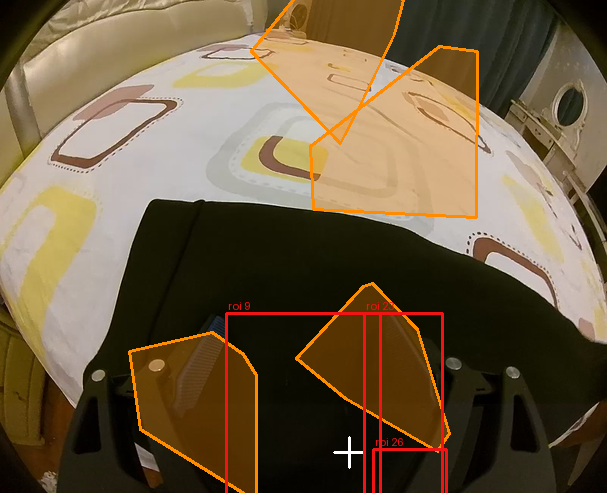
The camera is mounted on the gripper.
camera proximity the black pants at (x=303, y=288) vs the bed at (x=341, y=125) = the black pants
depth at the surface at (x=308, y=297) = 5.2 inches
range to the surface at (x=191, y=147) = 8.7 inches
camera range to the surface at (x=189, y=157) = 8.3 inches
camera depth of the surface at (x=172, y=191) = 7.2 inches
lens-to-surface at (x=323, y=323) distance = 5.0 inches
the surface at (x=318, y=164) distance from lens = 9.1 inches
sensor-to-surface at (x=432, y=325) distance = 5.3 inches
